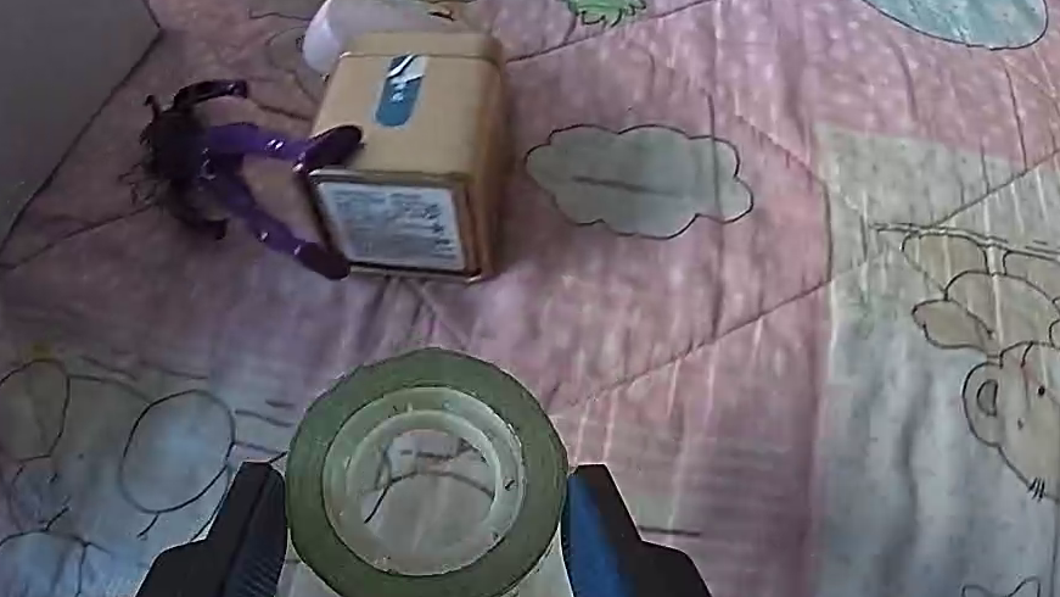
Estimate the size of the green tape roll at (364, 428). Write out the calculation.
Physical size ≈ 4.6 cm
Edges: (335, 589), (514, 379)
Size in pixels = sqrt((514 - 335)^2 + (589 - 379)^2) = 276 px
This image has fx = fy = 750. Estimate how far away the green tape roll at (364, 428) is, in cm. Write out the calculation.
Depth = focal length * physical size / size in pixels = 750 * 4.6 / 276 = 12.5 cm
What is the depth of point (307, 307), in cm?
20.8
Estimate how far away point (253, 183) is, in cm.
23.0
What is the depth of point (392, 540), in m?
0.169
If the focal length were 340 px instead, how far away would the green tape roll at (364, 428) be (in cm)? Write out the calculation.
Depth = focal length * physical size / size in pixels = 340 * 4.6 / 276 = 5.7 cm
